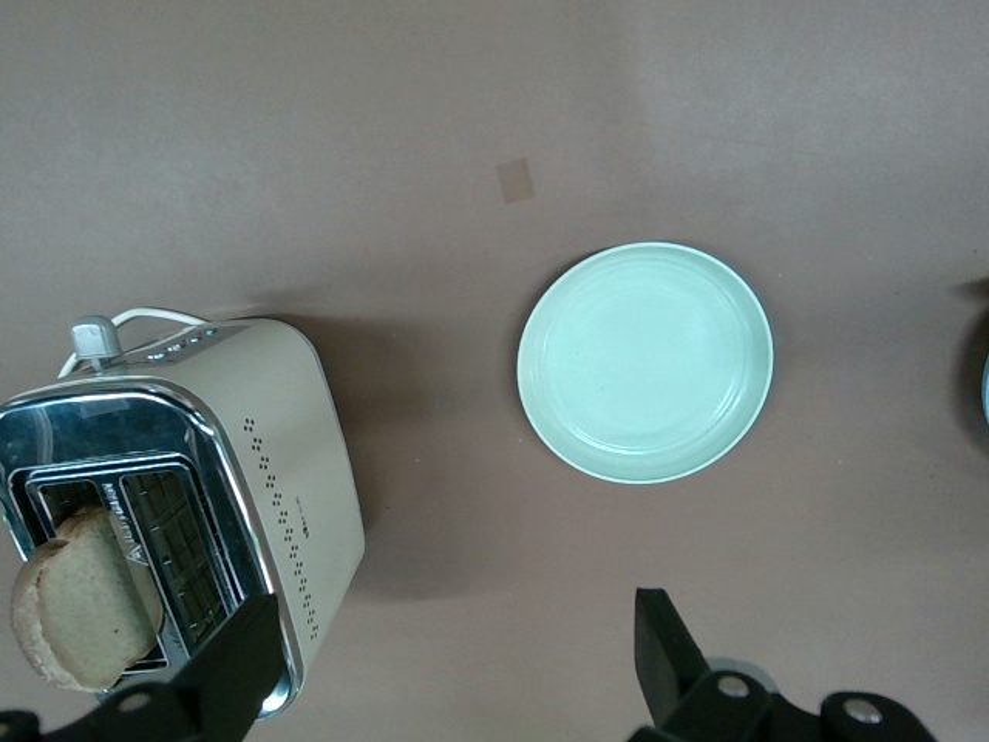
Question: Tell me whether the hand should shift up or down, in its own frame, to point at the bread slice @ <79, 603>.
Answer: It's down.

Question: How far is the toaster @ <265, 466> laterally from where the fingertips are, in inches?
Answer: It comes to 5.4 inches to the left.

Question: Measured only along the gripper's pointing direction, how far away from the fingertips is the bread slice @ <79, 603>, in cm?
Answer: That'd be 17.8 centimeters.

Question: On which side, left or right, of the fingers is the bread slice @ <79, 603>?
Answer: Going by the photo, left.

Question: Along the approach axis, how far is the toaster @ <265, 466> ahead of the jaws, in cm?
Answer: Close to 21.1 centimeters.

